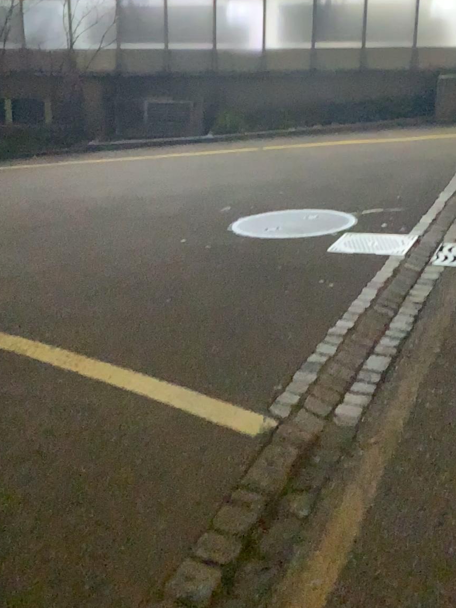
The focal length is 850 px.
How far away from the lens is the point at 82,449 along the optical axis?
3.05 meters

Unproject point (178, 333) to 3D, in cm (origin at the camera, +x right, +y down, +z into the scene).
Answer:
(-24, 15, 421)

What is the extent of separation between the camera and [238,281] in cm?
494

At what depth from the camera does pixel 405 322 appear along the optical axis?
4.35 metres

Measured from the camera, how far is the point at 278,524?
2.68m

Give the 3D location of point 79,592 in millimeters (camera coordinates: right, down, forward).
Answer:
(-400, 770, 2336)

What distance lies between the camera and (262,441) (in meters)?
3.14

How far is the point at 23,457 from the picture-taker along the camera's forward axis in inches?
118

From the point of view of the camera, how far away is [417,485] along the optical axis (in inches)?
113

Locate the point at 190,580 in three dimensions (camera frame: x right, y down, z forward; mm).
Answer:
(-104, 757, 2408)

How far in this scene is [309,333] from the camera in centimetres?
416

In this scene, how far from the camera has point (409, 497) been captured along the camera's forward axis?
111 inches
